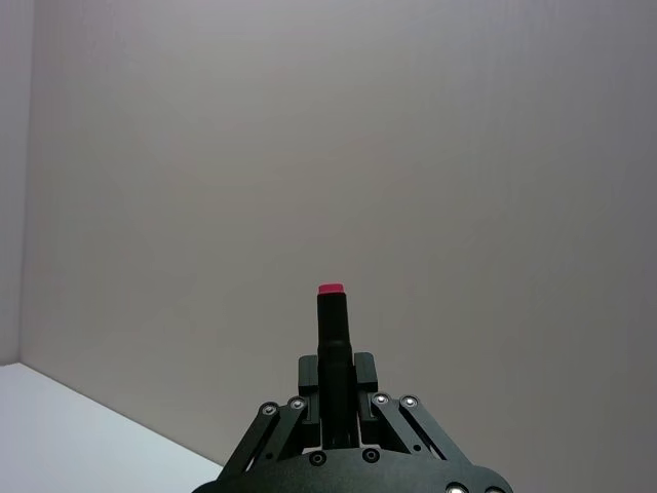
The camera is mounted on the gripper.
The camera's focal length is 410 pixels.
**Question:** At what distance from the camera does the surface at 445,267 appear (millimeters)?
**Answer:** Approximately 430 mm

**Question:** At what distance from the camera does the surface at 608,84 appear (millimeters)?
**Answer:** Approximately 372 mm

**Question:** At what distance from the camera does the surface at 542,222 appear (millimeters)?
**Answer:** Approximately 392 mm

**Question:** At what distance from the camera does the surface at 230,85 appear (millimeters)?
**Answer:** Approximately 531 mm

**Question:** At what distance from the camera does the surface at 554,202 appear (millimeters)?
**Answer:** Approximately 388 mm

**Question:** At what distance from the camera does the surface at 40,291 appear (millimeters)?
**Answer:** Approximately 716 mm

